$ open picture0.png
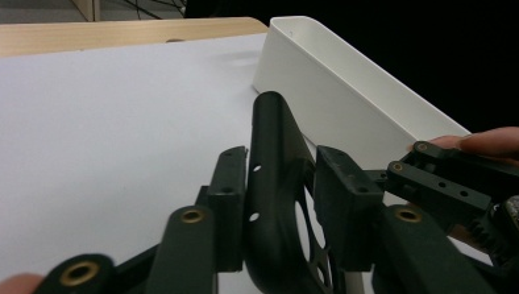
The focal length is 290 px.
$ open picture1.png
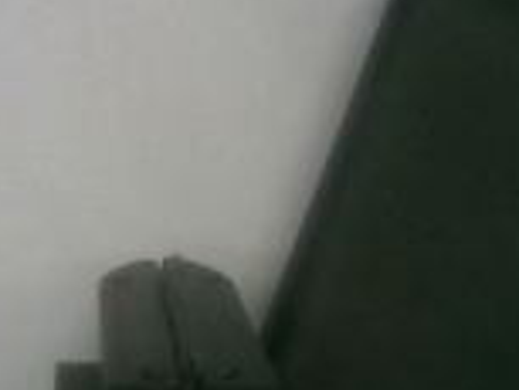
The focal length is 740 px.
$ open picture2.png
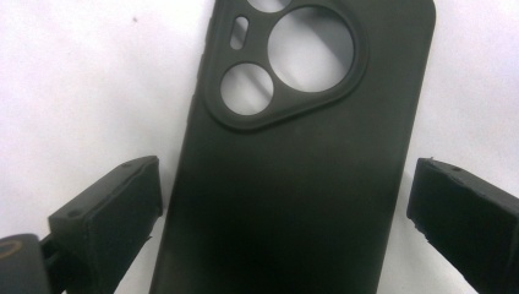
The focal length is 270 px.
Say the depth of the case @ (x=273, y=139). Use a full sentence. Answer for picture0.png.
The z-distance from the camera to the case @ (x=273, y=139) is 11.6 centimeters.
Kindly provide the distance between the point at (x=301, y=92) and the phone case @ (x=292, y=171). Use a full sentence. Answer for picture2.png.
The 3D distance between the point at (x=301, y=92) and the phone case @ (x=292, y=171) comes to 2.7 centimeters.
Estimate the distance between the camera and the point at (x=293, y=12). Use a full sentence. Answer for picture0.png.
The z-distance from the camera to the point at (x=293, y=12) is 119.2 centimeters.
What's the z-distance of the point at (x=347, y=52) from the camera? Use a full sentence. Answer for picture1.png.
The point at (x=347, y=52) has a depth from the camera of 12.7 centimeters.
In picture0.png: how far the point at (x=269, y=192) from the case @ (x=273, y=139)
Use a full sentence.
The straight-line distance between the point at (x=269, y=192) and the case @ (x=273, y=139) is 3.3 centimeters.
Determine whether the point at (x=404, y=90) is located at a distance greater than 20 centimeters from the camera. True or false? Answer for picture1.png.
False
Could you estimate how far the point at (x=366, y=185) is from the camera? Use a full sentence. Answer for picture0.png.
The point at (x=366, y=185) has a depth from the camera of 8.0 centimeters.
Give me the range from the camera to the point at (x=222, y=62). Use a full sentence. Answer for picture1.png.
The z-distance from the camera to the point at (x=222, y=62) is 12.5 centimeters.
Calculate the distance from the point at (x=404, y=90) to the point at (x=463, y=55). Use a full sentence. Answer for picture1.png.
distance from the point at (x=404, y=90) to the point at (x=463, y=55) is roughly 0.9 centimeters
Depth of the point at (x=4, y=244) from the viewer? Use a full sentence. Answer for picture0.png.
Looking through the camera, the point at (x=4, y=244) is about 18.3 centimeters away.
